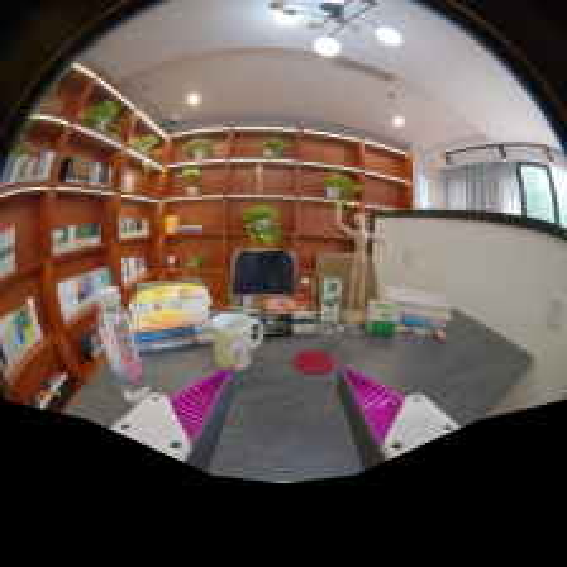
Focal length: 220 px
Looking at pixel (396, 267) and the grey table at (444, 355), the camera sits closer to the grey table at (444, 355).
For pixel (310, 429) versus pixel (292, 279), the deeper object is pixel (292, 279).
Seen from the camera, pixel (398, 226) lies at a depth of 1.18 metres.
